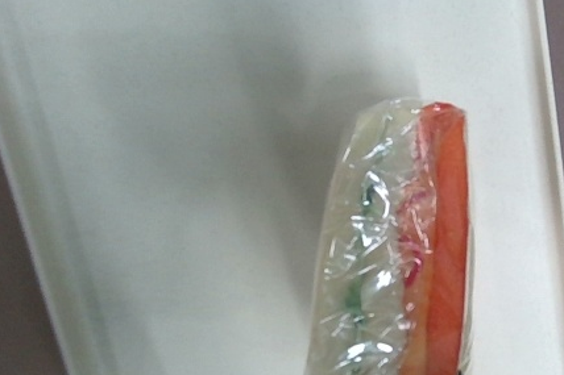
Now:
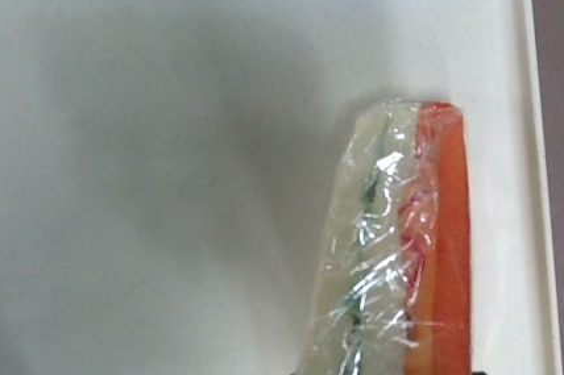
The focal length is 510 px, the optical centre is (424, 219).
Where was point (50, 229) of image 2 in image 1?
[165, 225]
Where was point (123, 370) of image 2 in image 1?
[222, 338]
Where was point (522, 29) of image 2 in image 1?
[538, 49]
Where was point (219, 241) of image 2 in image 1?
[298, 230]
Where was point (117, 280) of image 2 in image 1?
[217, 265]
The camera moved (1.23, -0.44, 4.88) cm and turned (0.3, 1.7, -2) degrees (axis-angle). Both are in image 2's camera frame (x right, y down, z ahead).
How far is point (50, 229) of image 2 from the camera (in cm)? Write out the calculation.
Same point in image 1: (165, 225)
Lens distortion: small
Without the rotation = (165, 225) rotated by (-0.3, -1.7, 2) degrees = (146, 218)
Disparity in x = 146 - 50 = 96 px
Pixels from centre = 146 - 424 = -278 px
Depth = (focal length * move right - pixels from centre * move ahead) / disparity = (510 * 1.23 - (-278) * 4.88) / 96 = (627.3 - (-1356.64)) / 96 = 1983.94 / 96 = 20.7 cm
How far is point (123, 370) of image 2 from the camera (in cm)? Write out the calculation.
Same point in image 1: (222, 338)
Lens distortion: small
Without the rotation = (222, 338) rotated by (-0.3, -1.7, 2) degrees = (200, 335)
Disparity in x = 200 - 123 = 77 px
Pixels from centre = 200 - 424 = -224 px
Depth = (focal length * move right - pixels from centre * move ahead) / disparity = (510 * 1.23 - (-224) * 4.88) / 77 = (627.3 - (-1093.12)) / 77 = 1720.42 / 77 = 22.3 cm
